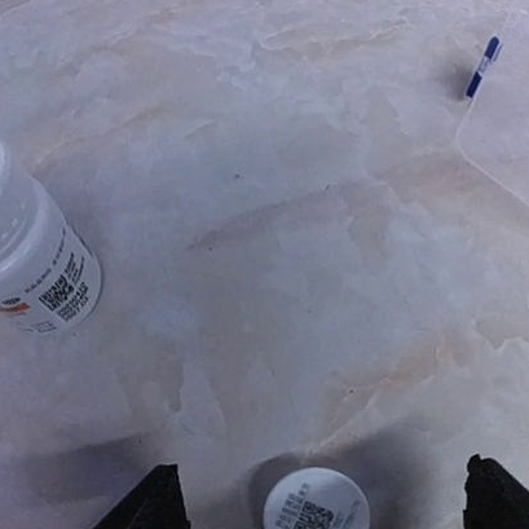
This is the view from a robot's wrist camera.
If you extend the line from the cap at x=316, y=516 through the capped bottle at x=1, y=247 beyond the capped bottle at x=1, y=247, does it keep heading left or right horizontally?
Left
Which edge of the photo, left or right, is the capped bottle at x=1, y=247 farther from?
Right
